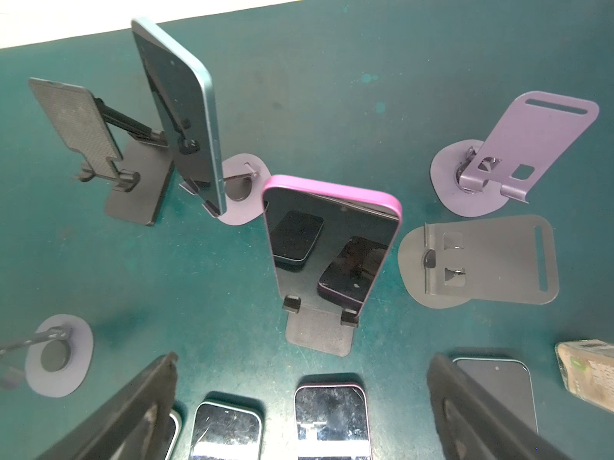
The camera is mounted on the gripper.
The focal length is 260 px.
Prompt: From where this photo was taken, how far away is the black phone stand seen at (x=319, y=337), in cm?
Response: 27.1 cm, roughly.

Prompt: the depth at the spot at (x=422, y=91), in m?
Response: Maybe 0.319 m.

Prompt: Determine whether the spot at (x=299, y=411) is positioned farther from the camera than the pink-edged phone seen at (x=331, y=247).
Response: yes

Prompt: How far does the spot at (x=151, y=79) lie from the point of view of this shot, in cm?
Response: The camera is 17.9 cm from the spot at (x=151, y=79).

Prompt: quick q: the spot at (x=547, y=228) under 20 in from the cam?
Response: yes

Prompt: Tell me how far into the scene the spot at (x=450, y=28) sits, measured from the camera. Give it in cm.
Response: Its depth is about 33.1 cm.

